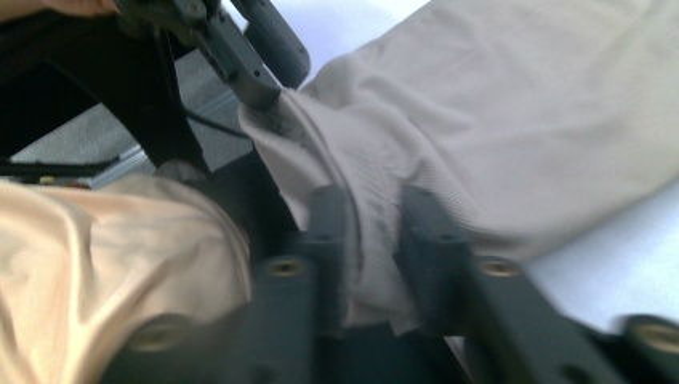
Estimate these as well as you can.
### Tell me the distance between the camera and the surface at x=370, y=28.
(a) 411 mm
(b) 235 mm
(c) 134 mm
b

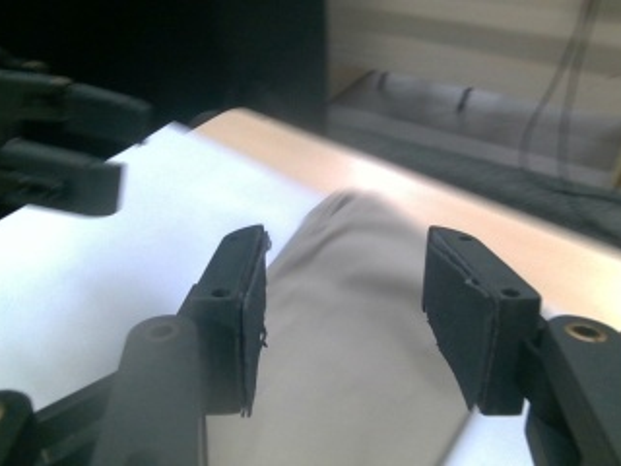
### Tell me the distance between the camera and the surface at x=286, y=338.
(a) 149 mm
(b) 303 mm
b

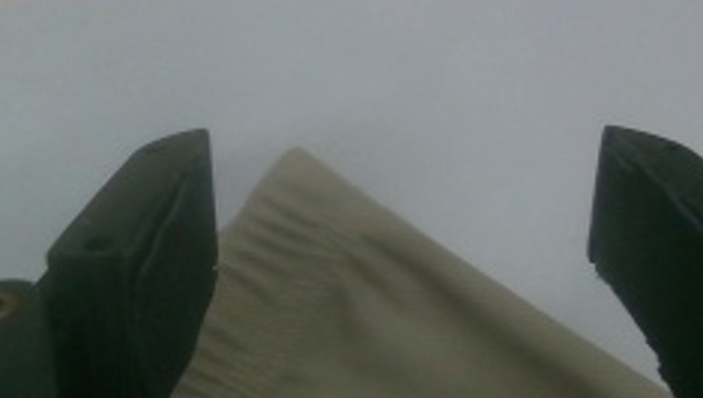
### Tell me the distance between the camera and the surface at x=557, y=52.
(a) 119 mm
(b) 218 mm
b

